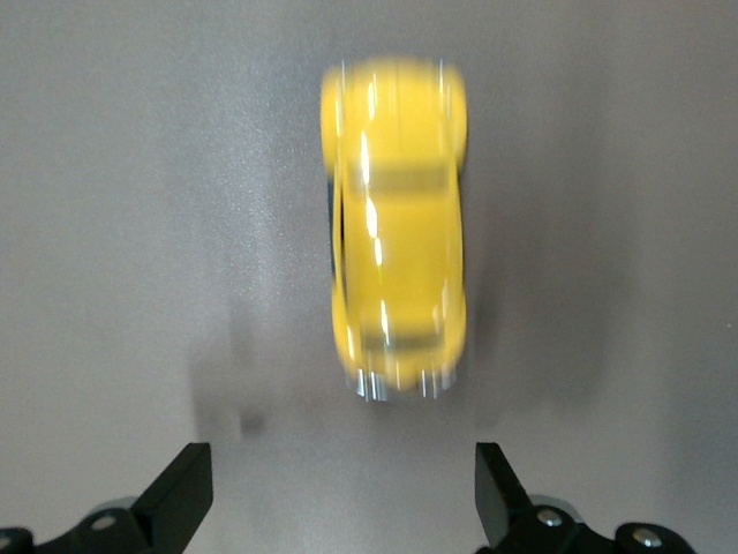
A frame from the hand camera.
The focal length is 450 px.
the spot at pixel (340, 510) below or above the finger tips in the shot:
Below.
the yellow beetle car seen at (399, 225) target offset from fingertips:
Right by 1.8 centimeters, up by 8.1 centimeters, back by 2.8 centimeters.
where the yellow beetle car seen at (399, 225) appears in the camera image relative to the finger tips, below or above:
Above.
